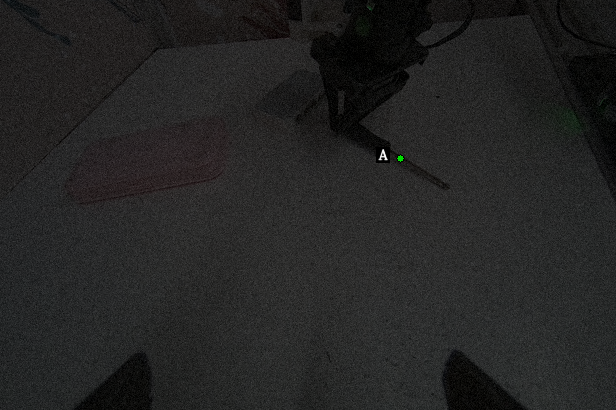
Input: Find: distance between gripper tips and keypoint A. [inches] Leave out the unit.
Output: 10.2
